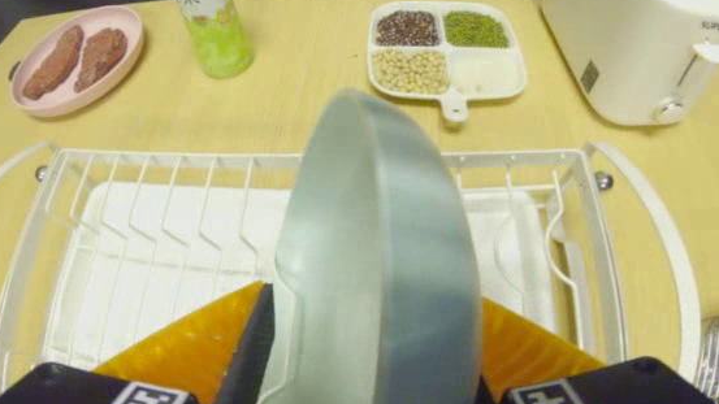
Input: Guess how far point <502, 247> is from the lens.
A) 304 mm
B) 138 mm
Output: A
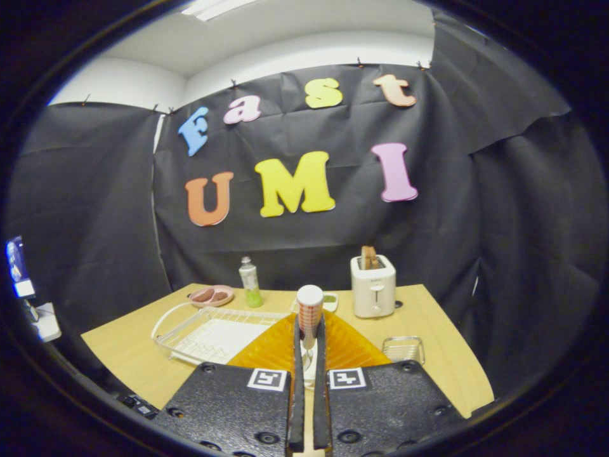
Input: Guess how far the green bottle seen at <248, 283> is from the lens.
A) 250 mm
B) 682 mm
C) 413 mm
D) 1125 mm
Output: B
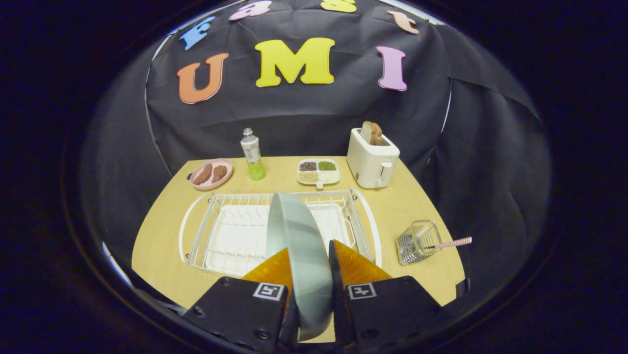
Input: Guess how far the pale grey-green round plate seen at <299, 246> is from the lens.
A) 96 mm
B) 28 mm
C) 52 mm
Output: A
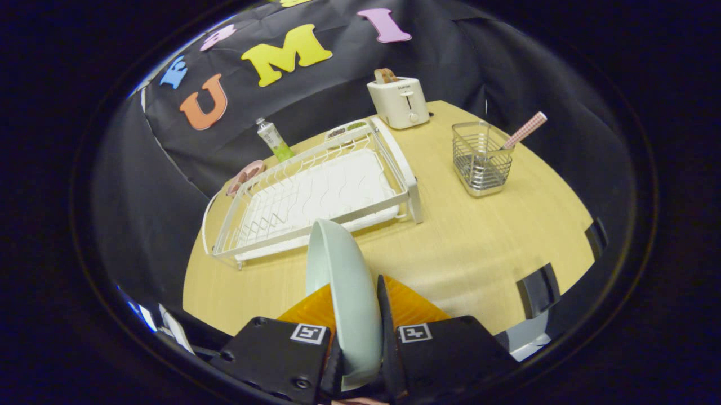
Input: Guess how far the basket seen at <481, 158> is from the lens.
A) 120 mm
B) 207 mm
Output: B
